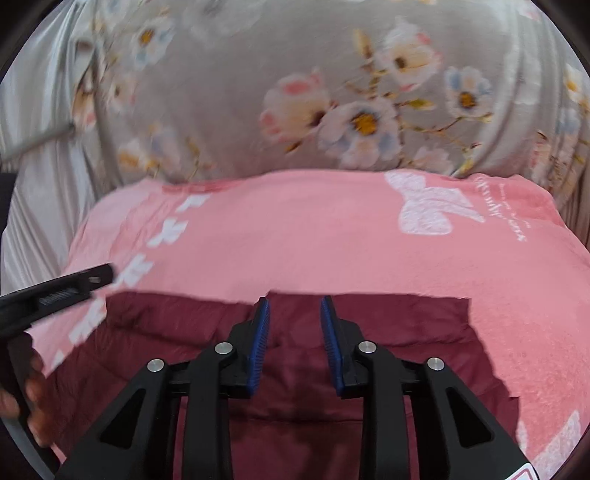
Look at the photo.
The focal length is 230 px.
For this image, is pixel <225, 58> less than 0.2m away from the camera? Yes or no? no
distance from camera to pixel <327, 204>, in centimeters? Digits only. 47.0
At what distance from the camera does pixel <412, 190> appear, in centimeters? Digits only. 49.8
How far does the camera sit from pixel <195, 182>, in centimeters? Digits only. 66.5
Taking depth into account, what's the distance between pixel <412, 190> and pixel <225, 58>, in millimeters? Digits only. 553
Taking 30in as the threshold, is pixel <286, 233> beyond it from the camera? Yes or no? no
